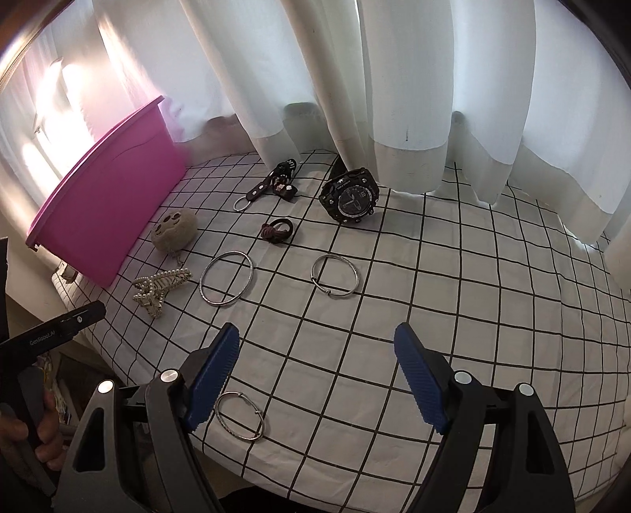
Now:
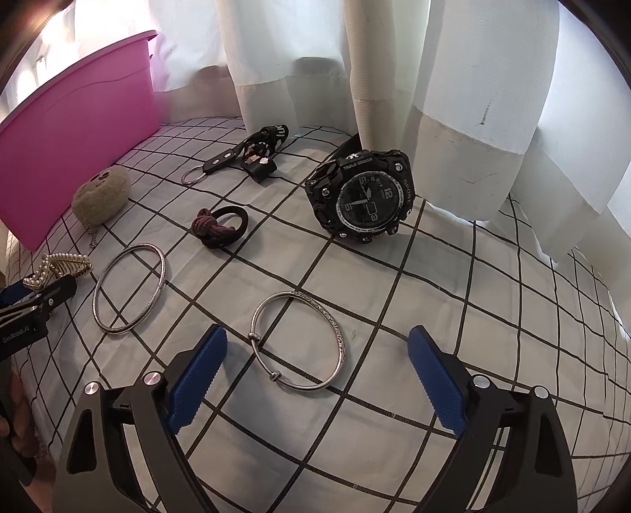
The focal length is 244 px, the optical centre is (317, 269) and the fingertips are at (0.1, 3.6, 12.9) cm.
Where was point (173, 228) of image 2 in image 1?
[245, 239]
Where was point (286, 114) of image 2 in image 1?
[291, 150]
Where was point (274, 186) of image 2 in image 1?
[299, 201]
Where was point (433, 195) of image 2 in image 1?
[393, 185]
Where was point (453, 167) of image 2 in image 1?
[399, 168]
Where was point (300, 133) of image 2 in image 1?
[302, 159]
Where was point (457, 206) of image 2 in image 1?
[409, 188]
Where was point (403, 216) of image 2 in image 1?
[374, 204]
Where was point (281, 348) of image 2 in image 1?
[327, 280]
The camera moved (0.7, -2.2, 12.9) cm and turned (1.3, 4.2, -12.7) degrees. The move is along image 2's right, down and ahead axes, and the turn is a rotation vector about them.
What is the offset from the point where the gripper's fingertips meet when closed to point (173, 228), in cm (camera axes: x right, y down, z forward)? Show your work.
Match in image 1: (245, 239)
Lens distortion: too large to triangulate
Depth by eye ≈ 16.0 cm
Right of the camera ≈ -10.9 cm
Down from the camera ≈ -3.1 cm
Offset = (right, down, depth) - fingertips = (-10.9, -3.1, 16.0) - (0.1, 3.6, 12.9) = (-11.0, -6.7, 3.1) cm
Between the fingers? no
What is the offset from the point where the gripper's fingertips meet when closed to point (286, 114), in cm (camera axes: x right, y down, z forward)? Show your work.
Match in image 1: (291, 150)
Lens distortion: too large to triangulate
Depth by eye ≈ 20.7 cm
Right of the camera ≈ -3.1 cm
Down from the camera ≈ -15.5 cm
Offset = (right, down, depth) - fingertips = (-3.1, -15.5, 20.7) - (0.1, 3.6, 12.9) = (-3.2, -19.1, 7.8) cm
Between the fingers? no
